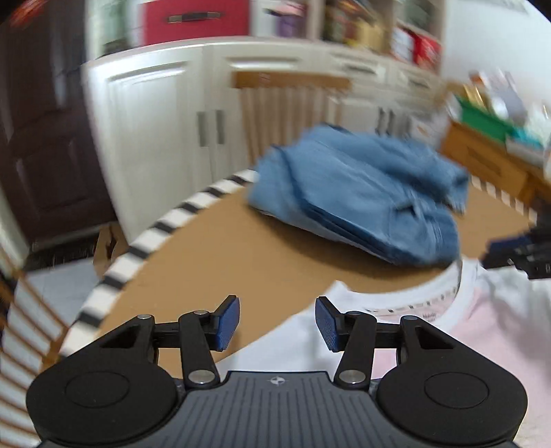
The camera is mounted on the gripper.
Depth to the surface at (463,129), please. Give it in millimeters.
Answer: Close to 762 mm.
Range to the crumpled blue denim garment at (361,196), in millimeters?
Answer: Estimated at 247 mm.
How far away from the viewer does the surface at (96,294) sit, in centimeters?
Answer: It's about 18.5 cm away.
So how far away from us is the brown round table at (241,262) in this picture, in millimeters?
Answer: 226 mm.
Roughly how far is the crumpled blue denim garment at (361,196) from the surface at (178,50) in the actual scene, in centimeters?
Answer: Around 82.5 cm, point to point.
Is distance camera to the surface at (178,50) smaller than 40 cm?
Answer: Nope
